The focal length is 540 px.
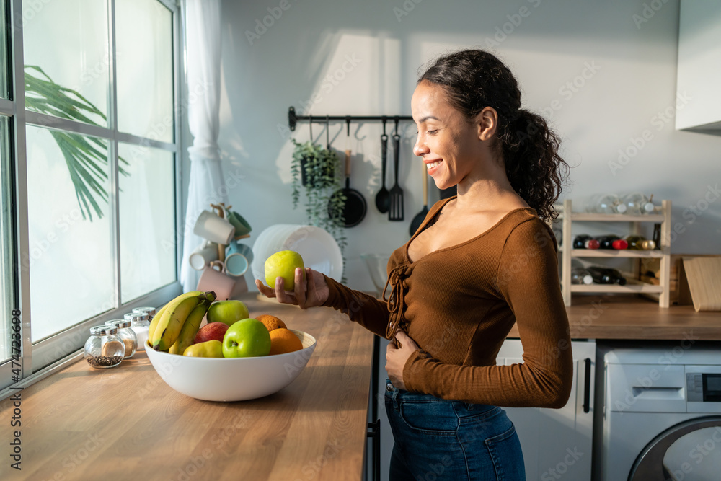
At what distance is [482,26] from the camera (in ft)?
7.57

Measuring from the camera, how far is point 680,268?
217 cm

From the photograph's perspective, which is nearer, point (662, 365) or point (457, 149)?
point (457, 149)

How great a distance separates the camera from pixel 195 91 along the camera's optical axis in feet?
7.00

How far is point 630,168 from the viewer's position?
2320mm

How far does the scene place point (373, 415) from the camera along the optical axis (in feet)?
6.57

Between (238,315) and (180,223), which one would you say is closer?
(238,315)

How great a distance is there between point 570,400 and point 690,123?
126cm

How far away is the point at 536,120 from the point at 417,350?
474mm

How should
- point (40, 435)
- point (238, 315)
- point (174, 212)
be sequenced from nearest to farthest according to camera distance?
point (40, 435) < point (238, 315) < point (174, 212)

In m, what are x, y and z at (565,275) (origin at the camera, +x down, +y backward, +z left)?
(0.13, -2.03, -0.78)

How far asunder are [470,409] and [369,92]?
5.58ft

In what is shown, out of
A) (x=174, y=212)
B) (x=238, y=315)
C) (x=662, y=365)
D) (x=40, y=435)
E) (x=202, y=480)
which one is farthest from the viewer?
(x=174, y=212)

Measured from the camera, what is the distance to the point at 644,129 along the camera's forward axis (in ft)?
7.58

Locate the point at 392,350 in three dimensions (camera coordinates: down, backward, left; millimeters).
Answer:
(204, -991, -59)

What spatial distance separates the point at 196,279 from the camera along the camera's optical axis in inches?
83.0

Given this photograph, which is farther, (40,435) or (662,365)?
(662,365)

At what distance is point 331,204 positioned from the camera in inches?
91.7

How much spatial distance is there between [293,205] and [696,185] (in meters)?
1.75

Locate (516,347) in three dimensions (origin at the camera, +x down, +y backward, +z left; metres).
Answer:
(0.37, -1.84, -0.54)

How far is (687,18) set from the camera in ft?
7.19

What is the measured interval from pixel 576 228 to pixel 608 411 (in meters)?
0.83

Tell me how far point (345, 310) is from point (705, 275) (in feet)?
5.49
